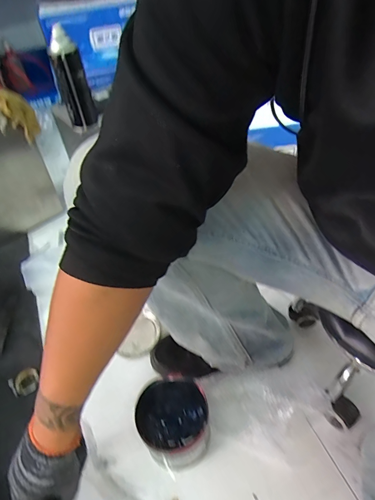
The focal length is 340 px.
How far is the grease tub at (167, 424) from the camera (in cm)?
58.0
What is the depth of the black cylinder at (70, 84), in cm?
71.1
